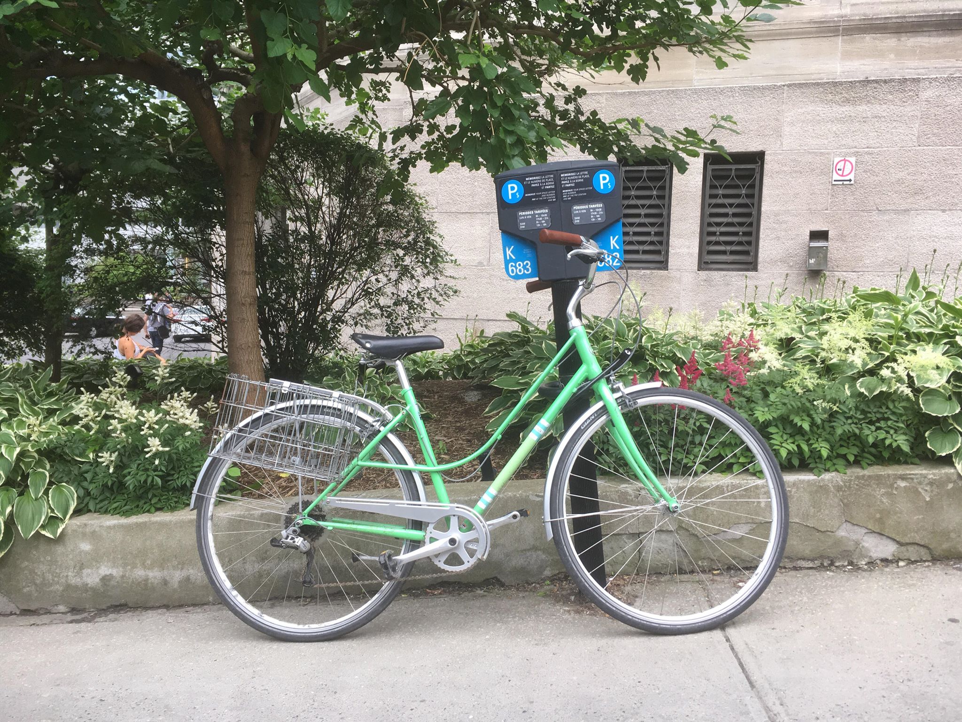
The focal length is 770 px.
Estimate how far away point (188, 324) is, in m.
5.797
